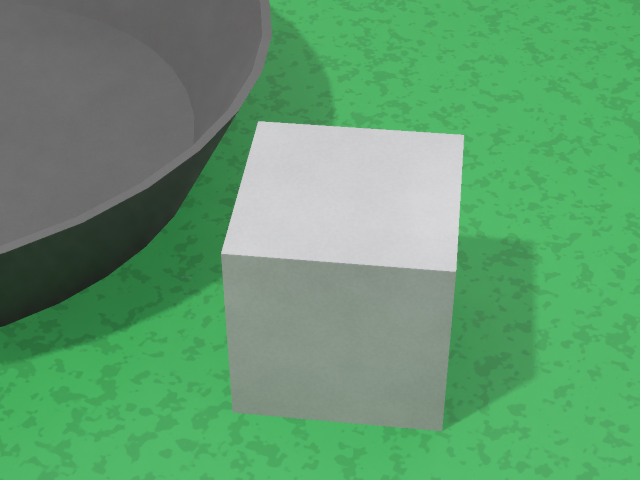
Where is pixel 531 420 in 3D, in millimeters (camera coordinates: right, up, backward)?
(55, -47, -323)

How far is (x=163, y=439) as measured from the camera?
1.044ft

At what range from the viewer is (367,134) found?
0.327 m

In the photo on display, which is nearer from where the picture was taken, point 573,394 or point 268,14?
point 573,394

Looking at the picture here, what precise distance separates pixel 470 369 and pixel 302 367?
0.052 meters

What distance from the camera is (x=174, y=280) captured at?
36.5 cm

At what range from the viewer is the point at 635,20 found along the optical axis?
479 mm

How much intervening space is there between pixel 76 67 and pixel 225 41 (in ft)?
0.209

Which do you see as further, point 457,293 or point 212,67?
point 212,67

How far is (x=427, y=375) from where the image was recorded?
0.307m

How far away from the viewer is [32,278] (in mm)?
330

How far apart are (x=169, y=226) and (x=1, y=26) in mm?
136

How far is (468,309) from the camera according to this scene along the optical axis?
35.5 cm

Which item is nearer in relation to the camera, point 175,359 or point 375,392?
point 375,392

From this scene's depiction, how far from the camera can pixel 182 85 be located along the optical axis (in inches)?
17.23

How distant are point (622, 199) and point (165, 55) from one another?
0.170m

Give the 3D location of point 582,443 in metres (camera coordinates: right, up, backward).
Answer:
(0.067, -0.052, -0.317)
